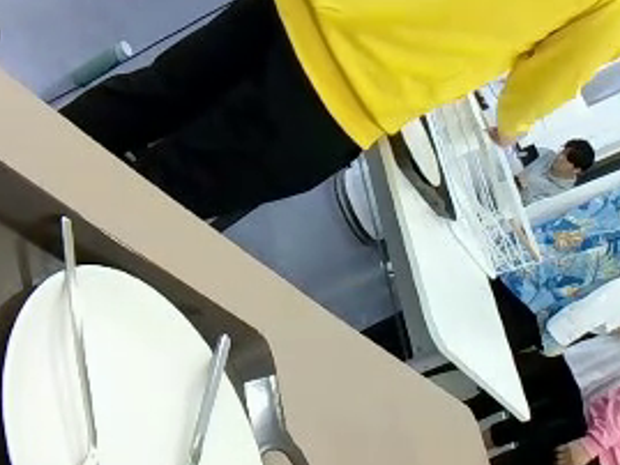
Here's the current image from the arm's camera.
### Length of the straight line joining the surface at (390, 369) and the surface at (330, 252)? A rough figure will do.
Roughly 2.3 m.

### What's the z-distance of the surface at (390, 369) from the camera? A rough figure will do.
That's 1.1 m.

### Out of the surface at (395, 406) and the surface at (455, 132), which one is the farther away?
The surface at (455, 132), I'd say.

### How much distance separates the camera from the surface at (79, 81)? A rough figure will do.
Somewhere near 2.2 m.

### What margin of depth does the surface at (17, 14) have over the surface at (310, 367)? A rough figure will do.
It's 1.3 m farther away.

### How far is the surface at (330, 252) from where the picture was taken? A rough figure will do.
It's 3.3 m away.

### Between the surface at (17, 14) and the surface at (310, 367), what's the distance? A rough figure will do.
I get 1.6 m.

